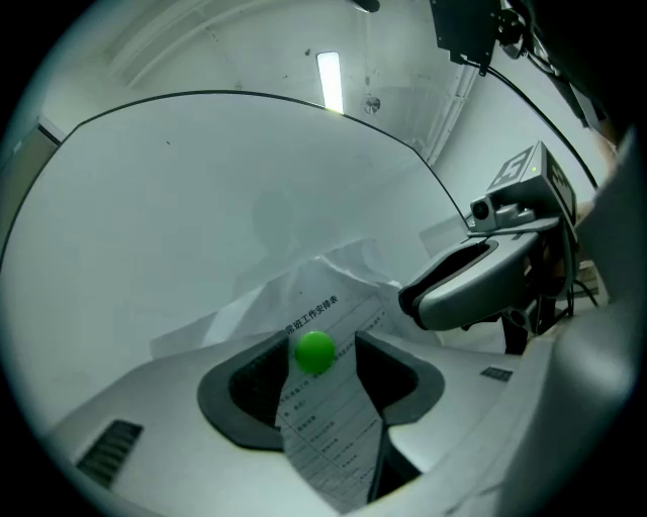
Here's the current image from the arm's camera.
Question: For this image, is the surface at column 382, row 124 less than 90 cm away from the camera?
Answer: no

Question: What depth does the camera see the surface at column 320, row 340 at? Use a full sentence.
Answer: Seen from the camera, the surface at column 320, row 340 lies at a depth of 9.7 cm.

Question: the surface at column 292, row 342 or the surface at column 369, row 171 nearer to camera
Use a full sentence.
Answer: The nearer to the camera, of the surface at column 292, row 342 and the surface at column 369, row 171, is the surface at column 292, row 342.

